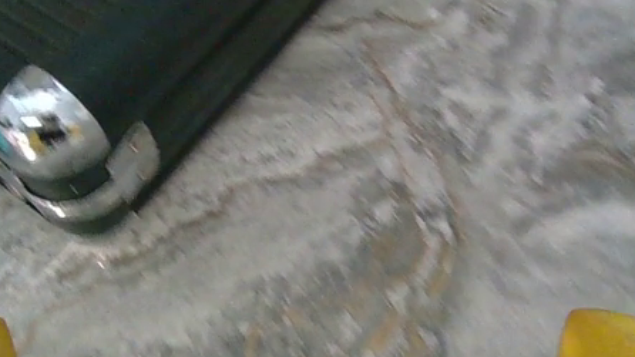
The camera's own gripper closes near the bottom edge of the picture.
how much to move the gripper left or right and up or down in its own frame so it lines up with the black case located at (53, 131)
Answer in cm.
left: 4.4 and up: 2.7

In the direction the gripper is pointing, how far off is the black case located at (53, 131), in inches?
1.0

